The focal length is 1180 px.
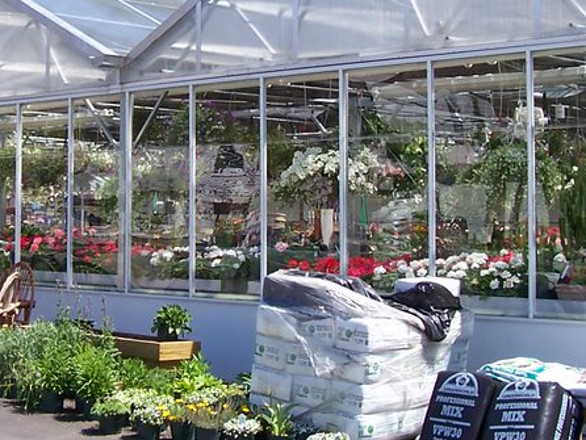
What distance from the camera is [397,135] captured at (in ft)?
34.0

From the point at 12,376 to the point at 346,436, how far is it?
11.4 feet

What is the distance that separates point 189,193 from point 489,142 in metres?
3.44

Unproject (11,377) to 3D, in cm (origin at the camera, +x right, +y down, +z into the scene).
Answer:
(-246, 138, 1030)

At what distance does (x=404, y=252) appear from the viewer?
1040 centimetres

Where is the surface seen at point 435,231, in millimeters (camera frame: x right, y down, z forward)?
(1189, 92, 10144)

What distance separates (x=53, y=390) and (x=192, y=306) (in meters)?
2.42

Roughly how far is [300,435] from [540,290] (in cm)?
243

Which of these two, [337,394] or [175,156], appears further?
[175,156]

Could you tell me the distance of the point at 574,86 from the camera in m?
9.40

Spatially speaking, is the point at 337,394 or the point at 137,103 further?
the point at 137,103

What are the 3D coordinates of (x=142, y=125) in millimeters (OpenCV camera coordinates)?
(-1611, -1011, 12583)

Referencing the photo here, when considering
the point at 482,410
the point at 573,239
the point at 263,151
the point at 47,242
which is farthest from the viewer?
the point at 47,242

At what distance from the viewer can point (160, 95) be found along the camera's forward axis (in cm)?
1237

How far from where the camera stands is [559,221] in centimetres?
947

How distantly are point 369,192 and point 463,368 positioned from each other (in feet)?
6.65

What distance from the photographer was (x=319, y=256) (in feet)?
35.9

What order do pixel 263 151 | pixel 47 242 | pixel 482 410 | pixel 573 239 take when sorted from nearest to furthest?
pixel 482 410 < pixel 573 239 < pixel 263 151 < pixel 47 242

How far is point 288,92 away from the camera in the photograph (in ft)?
36.9

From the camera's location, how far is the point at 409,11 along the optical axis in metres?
10.2

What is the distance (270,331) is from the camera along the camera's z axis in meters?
8.68

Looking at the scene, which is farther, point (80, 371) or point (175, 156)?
point (175, 156)

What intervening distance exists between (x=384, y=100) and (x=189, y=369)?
2.91 metres
